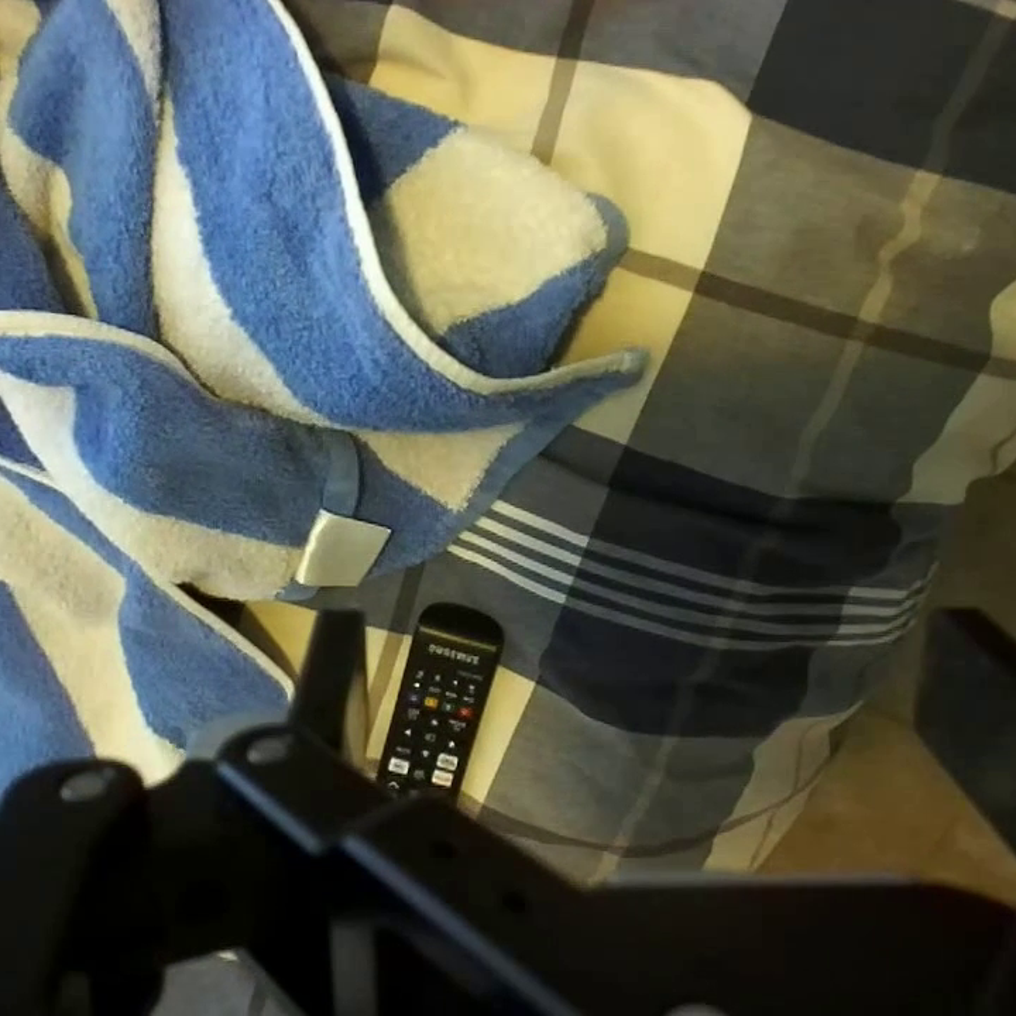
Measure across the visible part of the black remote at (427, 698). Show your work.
Real span ≈ 4.4 cm
Opposite edges: (398, 690), (482, 715)
Span in the image = √((482 - 398)² + (715 - 690)²) = 88 px
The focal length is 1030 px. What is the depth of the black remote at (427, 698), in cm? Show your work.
Depth = focal length · real span / span in the image = 1030 · 4.4 / 88 = 51.5 cm
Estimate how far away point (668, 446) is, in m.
0.459
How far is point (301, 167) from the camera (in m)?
0.369
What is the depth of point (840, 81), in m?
0.402
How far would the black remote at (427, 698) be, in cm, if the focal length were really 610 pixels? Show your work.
Depth = focal length · real span / span in the image = 610 · 4.4 / 88 = 30.5 cm
